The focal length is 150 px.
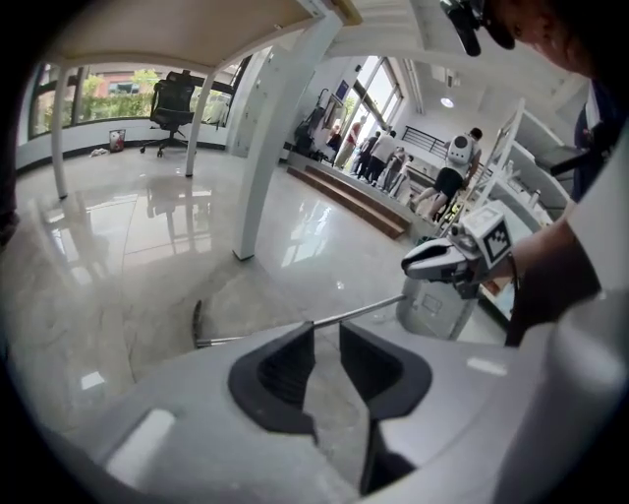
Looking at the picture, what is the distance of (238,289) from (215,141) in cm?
273.1

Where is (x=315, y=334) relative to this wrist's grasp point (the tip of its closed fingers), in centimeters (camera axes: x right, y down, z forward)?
(-1.8, 15.7, 23.1)

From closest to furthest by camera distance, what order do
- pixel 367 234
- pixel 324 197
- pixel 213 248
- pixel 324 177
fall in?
pixel 213 248 < pixel 367 234 < pixel 324 197 < pixel 324 177

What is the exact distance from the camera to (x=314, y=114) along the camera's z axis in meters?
2.28

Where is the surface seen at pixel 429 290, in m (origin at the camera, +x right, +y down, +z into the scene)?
(0.376, 0.139, 0.428)

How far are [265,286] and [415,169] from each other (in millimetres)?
3271

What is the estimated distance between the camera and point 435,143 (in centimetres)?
475.3

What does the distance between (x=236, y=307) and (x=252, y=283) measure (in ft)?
0.28

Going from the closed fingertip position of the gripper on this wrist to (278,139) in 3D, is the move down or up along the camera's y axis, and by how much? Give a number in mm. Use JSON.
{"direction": "up", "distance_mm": 299}

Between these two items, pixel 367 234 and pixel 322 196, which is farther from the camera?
pixel 322 196

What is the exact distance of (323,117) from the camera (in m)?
2.40

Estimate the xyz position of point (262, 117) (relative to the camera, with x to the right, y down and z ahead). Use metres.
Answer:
(-0.122, -0.284, 0.242)

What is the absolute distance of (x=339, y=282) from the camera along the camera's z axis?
21.22 inches

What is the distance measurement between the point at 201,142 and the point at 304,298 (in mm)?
2787

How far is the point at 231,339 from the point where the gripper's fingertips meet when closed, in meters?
0.27

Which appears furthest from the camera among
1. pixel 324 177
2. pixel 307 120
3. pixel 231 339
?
pixel 307 120

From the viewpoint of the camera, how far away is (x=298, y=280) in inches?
18.37

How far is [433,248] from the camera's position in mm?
243

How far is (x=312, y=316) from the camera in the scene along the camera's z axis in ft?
1.24

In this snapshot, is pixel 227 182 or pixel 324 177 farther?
pixel 324 177

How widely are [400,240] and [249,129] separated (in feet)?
8.30

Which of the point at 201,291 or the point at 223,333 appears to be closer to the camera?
the point at 223,333

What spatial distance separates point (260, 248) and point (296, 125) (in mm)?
3164

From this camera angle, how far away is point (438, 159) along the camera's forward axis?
16.064 feet

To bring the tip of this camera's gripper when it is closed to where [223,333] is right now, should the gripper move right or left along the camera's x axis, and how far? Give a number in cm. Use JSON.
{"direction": "left", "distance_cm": 20.8}

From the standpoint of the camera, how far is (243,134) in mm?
1691

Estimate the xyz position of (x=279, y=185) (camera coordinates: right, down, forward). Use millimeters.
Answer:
(-374, -602, 1285)
